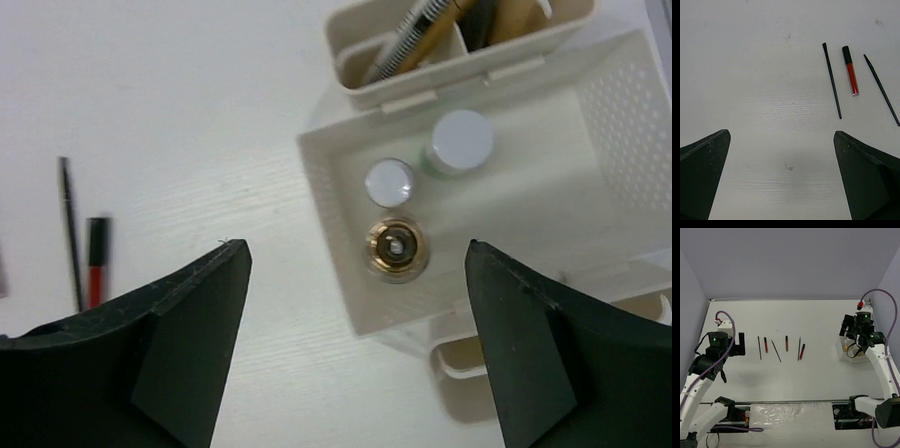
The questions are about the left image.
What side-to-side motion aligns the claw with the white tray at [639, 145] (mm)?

Probably 172 millimetres right.

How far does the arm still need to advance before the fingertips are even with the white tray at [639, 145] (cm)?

That'd be 11.3 centimetres.

